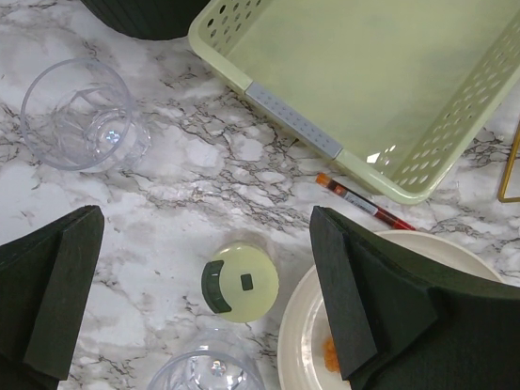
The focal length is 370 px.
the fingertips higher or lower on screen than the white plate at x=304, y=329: higher
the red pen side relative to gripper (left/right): right
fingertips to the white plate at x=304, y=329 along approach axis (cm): 1.3
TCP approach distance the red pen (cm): 12.2
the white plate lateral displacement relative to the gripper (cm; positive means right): +7.6
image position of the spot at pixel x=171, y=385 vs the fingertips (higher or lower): lower
